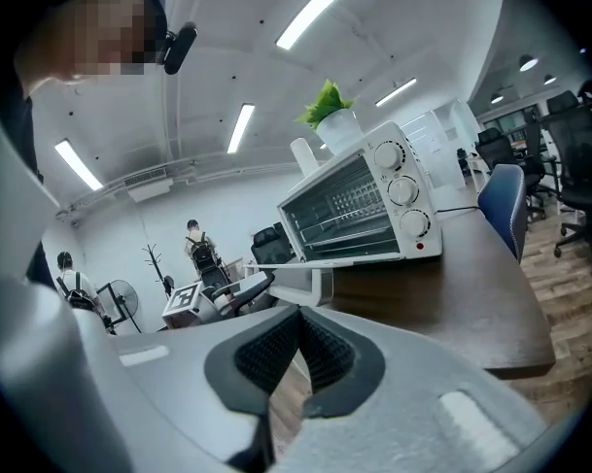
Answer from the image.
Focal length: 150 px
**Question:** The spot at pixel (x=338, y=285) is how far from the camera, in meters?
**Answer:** 0.313 m.

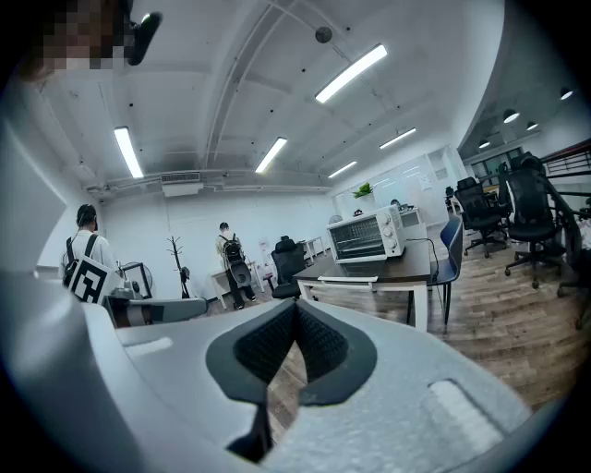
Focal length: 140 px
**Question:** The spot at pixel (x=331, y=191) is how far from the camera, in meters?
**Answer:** 6.136 m.

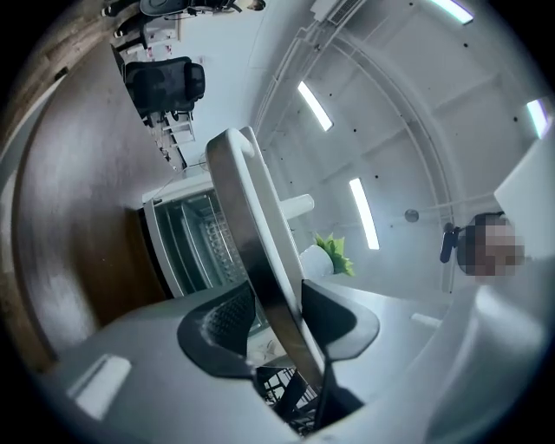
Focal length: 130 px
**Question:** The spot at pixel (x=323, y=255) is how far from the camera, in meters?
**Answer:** 0.332 m.

